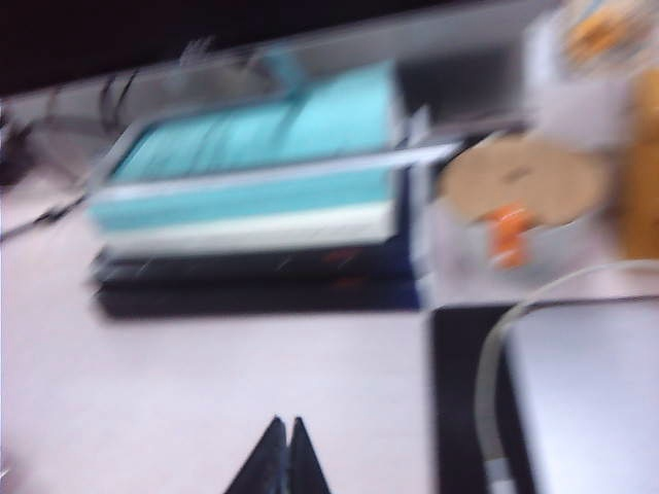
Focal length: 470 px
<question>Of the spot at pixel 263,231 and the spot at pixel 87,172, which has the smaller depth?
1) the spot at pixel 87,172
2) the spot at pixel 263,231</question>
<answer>2) the spot at pixel 263,231</answer>
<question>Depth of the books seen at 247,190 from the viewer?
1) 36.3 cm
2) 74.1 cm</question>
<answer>1) 36.3 cm</answer>
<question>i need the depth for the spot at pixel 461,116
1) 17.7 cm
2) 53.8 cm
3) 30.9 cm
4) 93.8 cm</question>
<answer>2) 53.8 cm</answer>
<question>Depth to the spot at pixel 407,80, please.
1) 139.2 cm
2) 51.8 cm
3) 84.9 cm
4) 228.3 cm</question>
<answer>2) 51.8 cm</answer>
